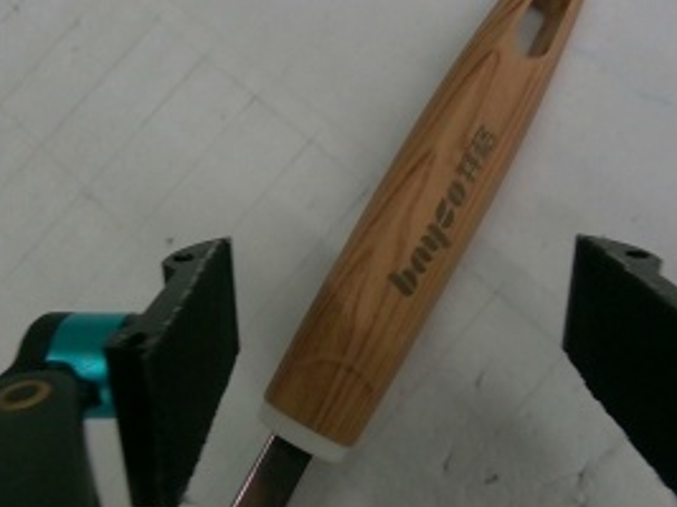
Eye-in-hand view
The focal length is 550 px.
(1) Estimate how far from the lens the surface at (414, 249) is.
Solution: About 10.8 centimetres.
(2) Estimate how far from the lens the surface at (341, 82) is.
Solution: About 13.3 centimetres.
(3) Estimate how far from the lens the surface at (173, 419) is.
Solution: About 6.9 centimetres.
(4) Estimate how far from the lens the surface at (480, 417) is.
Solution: About 11.5 centimetres.
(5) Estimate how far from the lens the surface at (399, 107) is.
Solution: About 12.9 centimetres.
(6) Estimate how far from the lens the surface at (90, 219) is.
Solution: About 13.9 centimetres.
